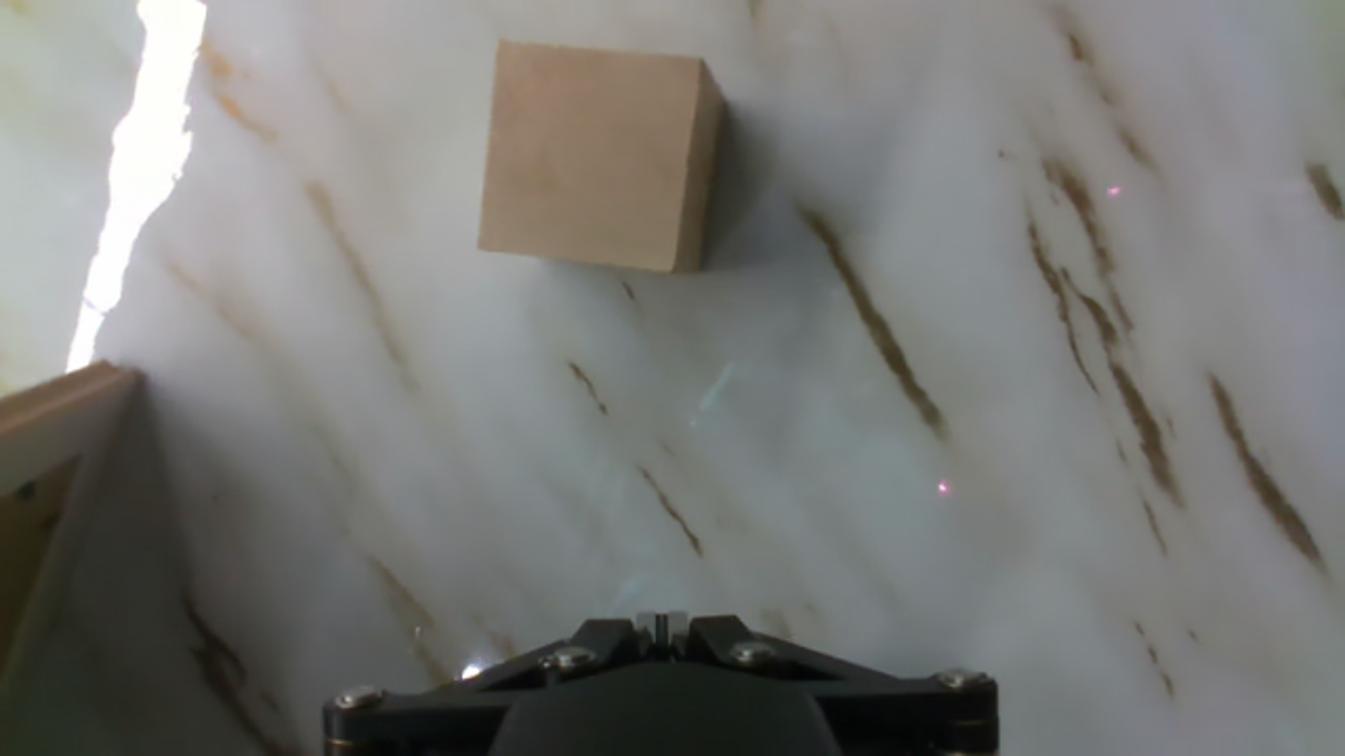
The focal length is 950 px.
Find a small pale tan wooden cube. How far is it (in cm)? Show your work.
Pixel: (604, 116)
Endpoints: (592, 262), (612, 53)
Apparent size = sqrt((612 - 592)^2 + (262 - 53)^2) = 210 px
Real size ≈ 5.8 cm
Distance from the camera = focal length * real size / apparent size = 950 * 5.8 / 210 = 26.2 cm
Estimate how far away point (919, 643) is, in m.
0.326
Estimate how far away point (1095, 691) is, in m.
0.319
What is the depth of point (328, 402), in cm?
34.8
